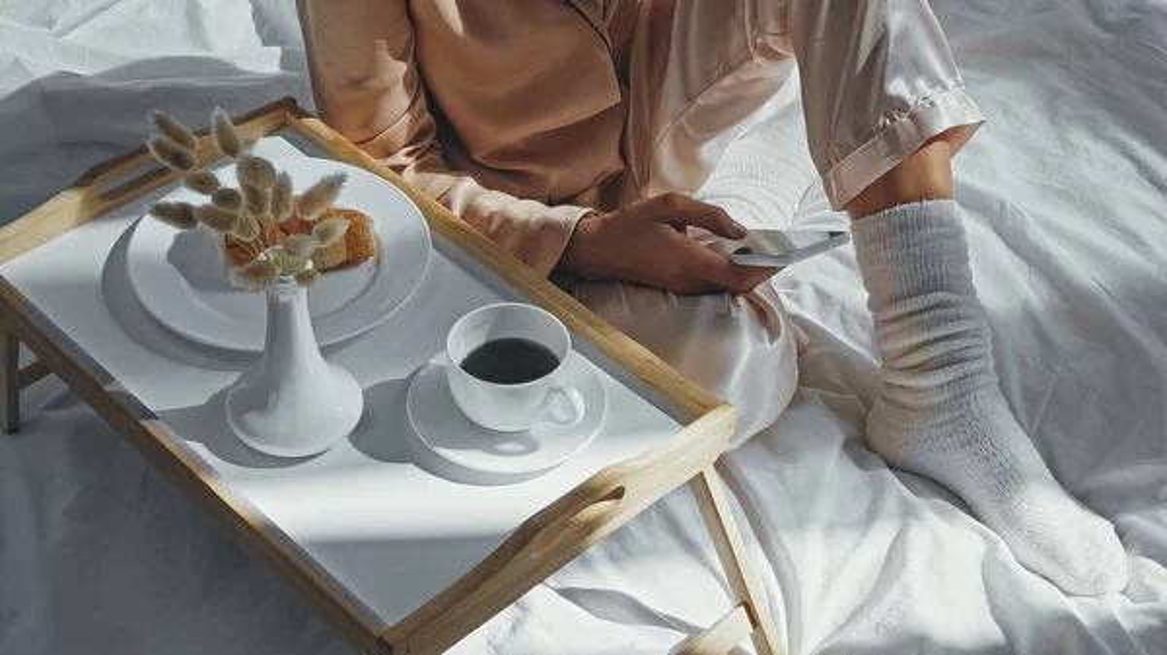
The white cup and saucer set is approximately 14cm in width.
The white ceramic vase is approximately 9cm in width.
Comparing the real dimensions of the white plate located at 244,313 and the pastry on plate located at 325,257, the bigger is the white plate.
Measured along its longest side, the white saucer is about 14cm.
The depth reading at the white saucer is 170cm.
